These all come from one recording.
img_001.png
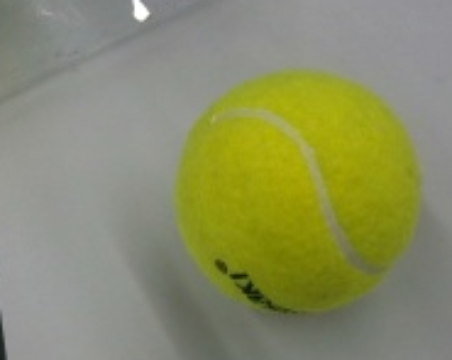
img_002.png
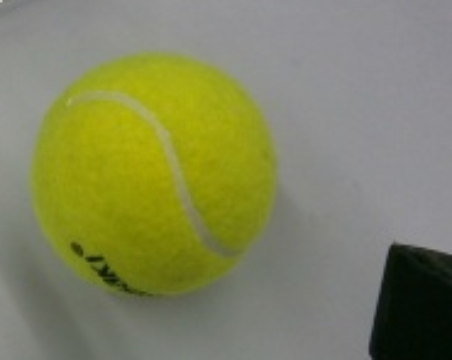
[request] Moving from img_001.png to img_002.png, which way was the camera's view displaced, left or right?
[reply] right
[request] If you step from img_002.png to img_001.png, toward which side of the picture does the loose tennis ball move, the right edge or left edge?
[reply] right edge
